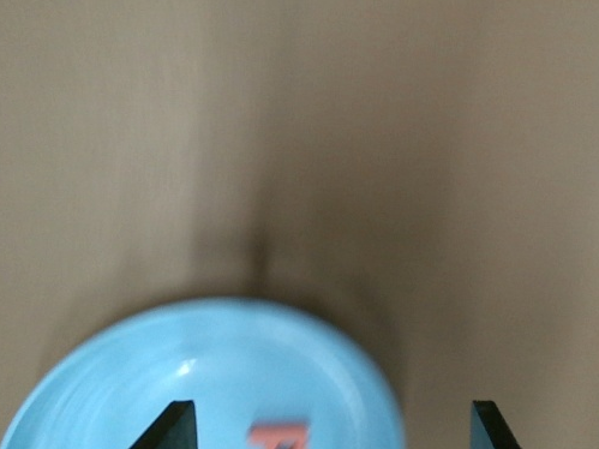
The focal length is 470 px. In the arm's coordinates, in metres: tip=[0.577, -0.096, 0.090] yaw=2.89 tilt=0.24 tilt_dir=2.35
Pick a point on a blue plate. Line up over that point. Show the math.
Blue plate: pixel (263, 367)
Spot straight below the gripper: (313, 328)
Offset right in the picture ≈ -0.026 m
Offset up in the picture ≈ -0.026 m
Picture right, in the arm's axes = (cos(yaw), sin(yaw)) = (cos(2.89), sin(2.89)) = (-0.969, 0.249)
Picture up, in the arm's axes = (-sin(yaw), cos(yaw)) = (-0.249, -0.969)
Move = offset right * picture right + offset up * picture up = -0.026 * (-0.969, 0.249) + (-0.026) * (-0.249, -0.969) = (0.032, 0.019) m
Goal = tip + move = (0.577, -0.096) + (0.032, 0.019) = (0.609, -0.077) m
Distance to move = sqrt(0.032^2 + 0.019^2) = 0.037 m
Lined up before moving (within 0.02 m)? 0.037 >= 0.02, so no
